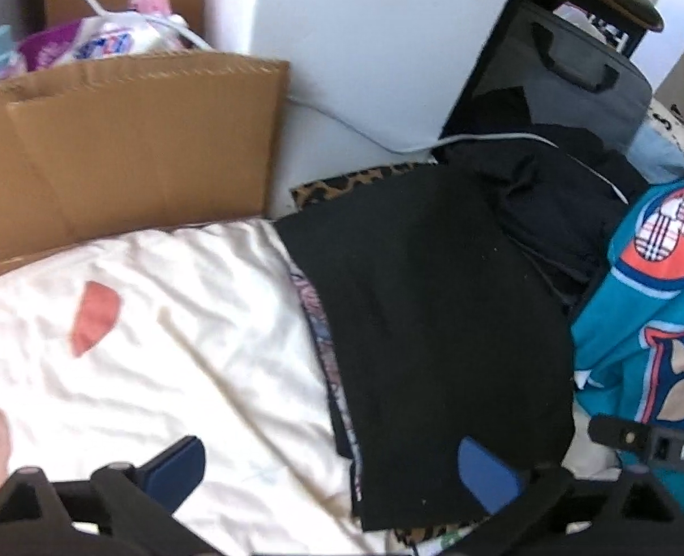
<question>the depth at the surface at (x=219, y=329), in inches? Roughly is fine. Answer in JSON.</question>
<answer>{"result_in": 15}</answer>
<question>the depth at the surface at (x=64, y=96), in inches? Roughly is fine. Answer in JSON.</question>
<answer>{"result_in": 10}</answer>
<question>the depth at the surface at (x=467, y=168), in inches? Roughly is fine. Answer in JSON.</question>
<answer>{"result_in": 19}</answer>
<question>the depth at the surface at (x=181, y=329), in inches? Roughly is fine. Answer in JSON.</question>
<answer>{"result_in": 14}</answer>
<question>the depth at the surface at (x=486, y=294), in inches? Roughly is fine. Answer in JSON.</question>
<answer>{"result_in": 15}</answer>
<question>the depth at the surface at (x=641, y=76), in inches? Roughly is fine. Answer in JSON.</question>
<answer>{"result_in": 22}</answer>
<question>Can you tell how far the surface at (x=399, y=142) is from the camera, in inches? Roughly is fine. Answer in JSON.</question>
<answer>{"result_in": 18}</answer>
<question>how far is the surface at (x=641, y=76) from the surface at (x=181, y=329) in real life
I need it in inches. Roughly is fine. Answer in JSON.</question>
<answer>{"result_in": 33}</answer>
